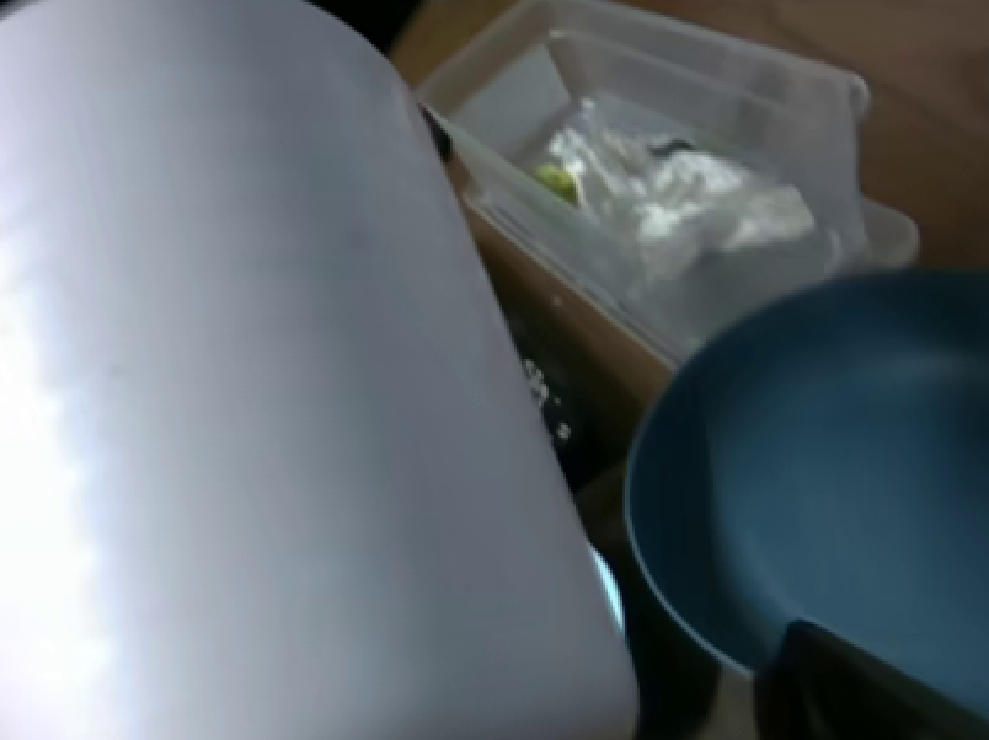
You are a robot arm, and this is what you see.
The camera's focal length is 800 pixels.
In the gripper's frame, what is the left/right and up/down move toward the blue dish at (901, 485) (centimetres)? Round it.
22 cm right, 10 cm down

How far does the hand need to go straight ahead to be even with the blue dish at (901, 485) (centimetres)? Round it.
about 23 cm

